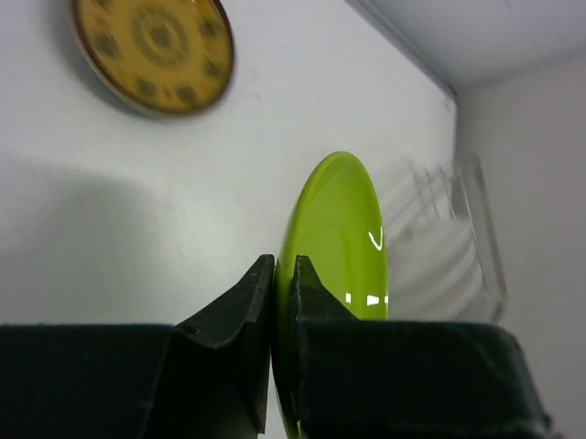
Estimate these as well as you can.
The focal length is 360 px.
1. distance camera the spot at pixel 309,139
Roughly 18.4 in.
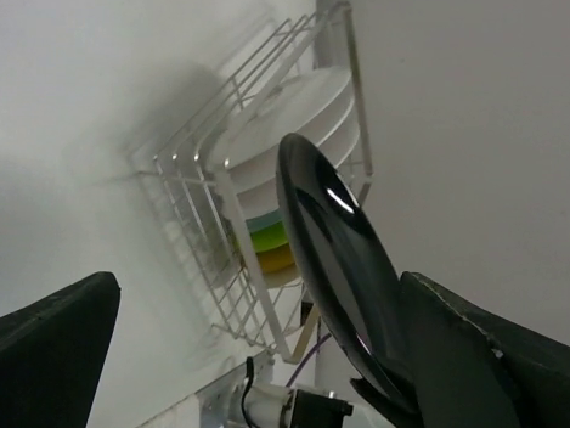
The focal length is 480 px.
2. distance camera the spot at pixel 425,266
Roughly 33.0 in.
